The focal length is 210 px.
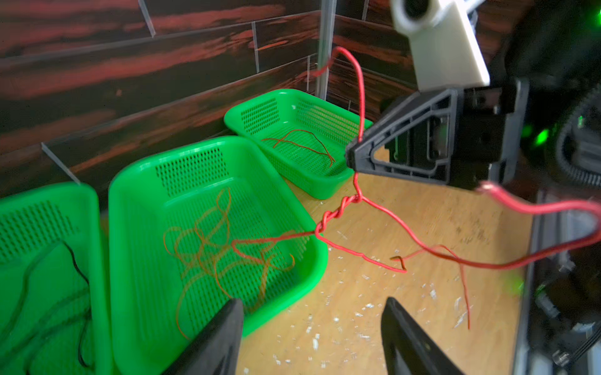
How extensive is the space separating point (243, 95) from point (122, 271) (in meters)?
0.47

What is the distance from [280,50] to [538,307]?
78.1 centimetres

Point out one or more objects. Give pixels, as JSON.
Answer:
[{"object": "red cable", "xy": [338, 211]}, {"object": "orange cable", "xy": [208, 247]}]

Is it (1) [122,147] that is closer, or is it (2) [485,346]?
(2) [485,346]

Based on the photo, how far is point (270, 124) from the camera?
2.196ft

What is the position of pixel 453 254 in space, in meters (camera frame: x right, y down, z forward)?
(0.287, 0.120, 0.425)

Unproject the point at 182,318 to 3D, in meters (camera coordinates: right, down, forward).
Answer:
(-0.194, 0.180, 0.318)

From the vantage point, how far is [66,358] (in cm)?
28.4

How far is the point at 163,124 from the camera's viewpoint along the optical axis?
1.543 feet

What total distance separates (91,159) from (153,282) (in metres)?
0.28

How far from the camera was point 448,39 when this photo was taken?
0.14 metres

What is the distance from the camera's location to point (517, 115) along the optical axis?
134 mm

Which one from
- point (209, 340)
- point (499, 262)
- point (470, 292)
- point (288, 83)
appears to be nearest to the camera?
point (209, 340)

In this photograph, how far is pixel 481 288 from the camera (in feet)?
1.25

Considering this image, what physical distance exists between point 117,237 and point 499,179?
444mm

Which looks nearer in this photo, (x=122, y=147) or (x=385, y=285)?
(x=385, y=285)

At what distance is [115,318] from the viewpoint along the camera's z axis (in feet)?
0.79

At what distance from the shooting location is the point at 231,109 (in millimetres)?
561
